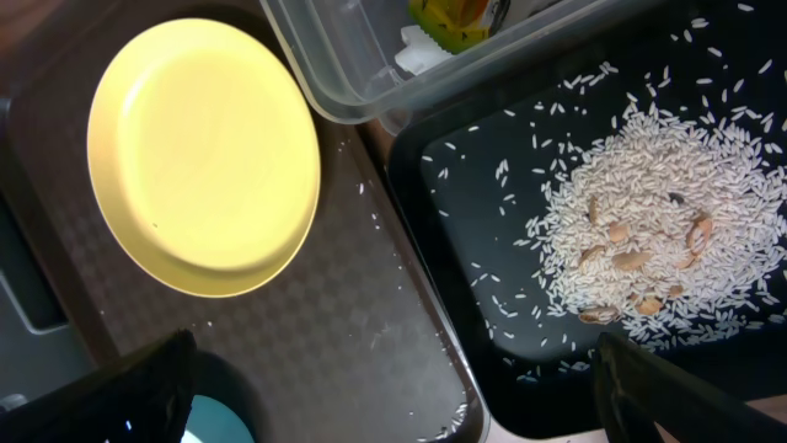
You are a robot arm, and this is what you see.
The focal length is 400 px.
- To back away from the yellow plate at pixel 203,153, should the gripper move toward the right or left side of the image?
- Right
- Sorting detections by x ascending, would the black tray at pixel 545,410 come before or after an object sitting exactly at the image centre?
- After
- Moving the yellow plate at pixel 203,153 the least distance sideways to touch a side border, which border, left or right, would it touch?
- Left
